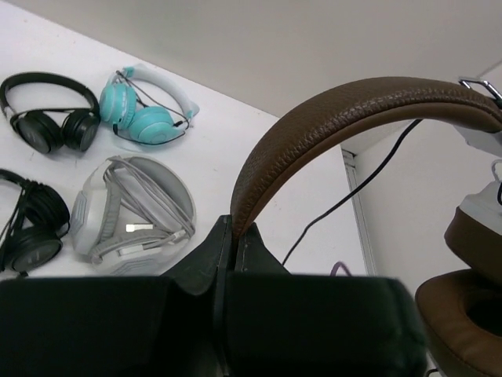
Q: For a vector drawn from the dark brown headband at pixel (343,111) to the earcup at pixel (118,100) in image coordinates, does its horizontal component point left or right?
A: Left.
Q: A person faces the camera. To push the earcup at pixel (118,100) toward the dark brown headband at pixel (343,111), which way should they slide it, their left or right?
A: Left.
